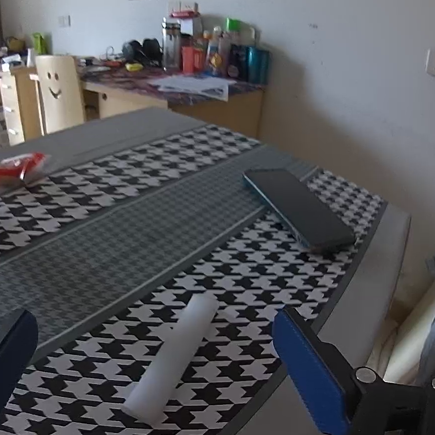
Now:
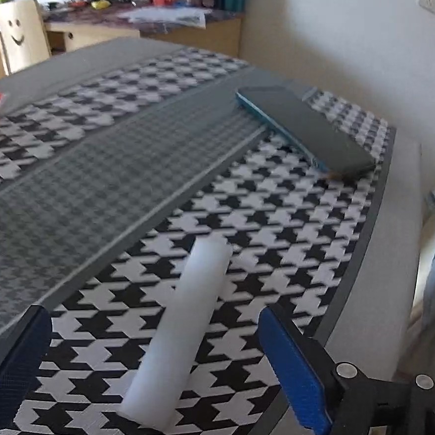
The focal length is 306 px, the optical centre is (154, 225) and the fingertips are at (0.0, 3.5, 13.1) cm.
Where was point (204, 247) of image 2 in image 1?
[198, 301]
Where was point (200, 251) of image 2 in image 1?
[195, 304]
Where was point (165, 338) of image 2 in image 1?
[161, 362]
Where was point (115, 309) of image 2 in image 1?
[128, 339]
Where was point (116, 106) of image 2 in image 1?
[142, 180]
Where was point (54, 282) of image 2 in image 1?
[84, 316]
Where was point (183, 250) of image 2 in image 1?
[182, 303]
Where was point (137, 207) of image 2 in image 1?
[151, 268]
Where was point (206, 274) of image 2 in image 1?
[197, 321]
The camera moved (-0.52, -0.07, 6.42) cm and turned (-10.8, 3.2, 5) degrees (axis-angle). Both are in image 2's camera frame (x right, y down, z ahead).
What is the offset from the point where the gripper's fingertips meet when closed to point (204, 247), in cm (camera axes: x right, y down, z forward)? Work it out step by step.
In image 1: (198, 301)
Lens distortion: small
Corrected for the turn = (198, 301) rotated by (10.8, -3.2, -5) degrees = (183, 238)
Disparity in x = 183 - 204 = -21 px
Pixels from centre = 183 - 154 = 29 px
Depth = (focal length · move right - pixels from centre · move ahead) / disparity = (306 · (-0.52) - 29 · 6.42) / (-21) = (-159.12 - 186.18) / (-21) = -345.3 / (-21) = 16.4 cm
Right of the camera = (x - centre x) · depth / focal length = (204 - 154) · 16.4 / 306 = 2.7 cm
Down from the camera = (y - centre y) · depth / focal length = (247 - 225) · 16.4 / 306 = 1.2 cm
From the fingertips = (right, down, depth) - fingertips = (2.7, 1.2, 16.4) - (0.0, 3.5, 13.1) = (2.7, -2.3, 3.3) cm
If I closed now, would that point be between the fingertips? no
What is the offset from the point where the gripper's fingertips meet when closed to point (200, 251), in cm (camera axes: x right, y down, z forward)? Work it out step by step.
In image 1: (195, 304)
Lens distortion: small
Corrected for the turn = (195, 304) rotated by (10.8, -3.2, -5) degrees = (181, 241)
Disparity in x = 181 - 200 = -19 px
Pixels from centre = 181 - 154 = 27 px
Depth = (focal length · move right - pixels from centre · move ahead) / disparity = (306 · (-0.52) - 27 · 6.42) / (-19) = (-159.12 - 173.34) / (-19) = -332.46 / (-19) = 17.5 cm
Right of the camera = (x - centre x) · depth / focal length = (200 - 154) · 17.5 / 306 = 2.6 cm
Down from the camera = (y - centre y) · depth / focal length = (251 - 225) · 17.5 / 306 = 1.5 cm
From the fingertips = (right, down, depth) - fingertips = (2.6, 1.5, 17.5) - (0.0, 3.5, 13.1) = (2.6, -2.0, 4.4) cm
If I closed now, would that point be between the fingertips? no
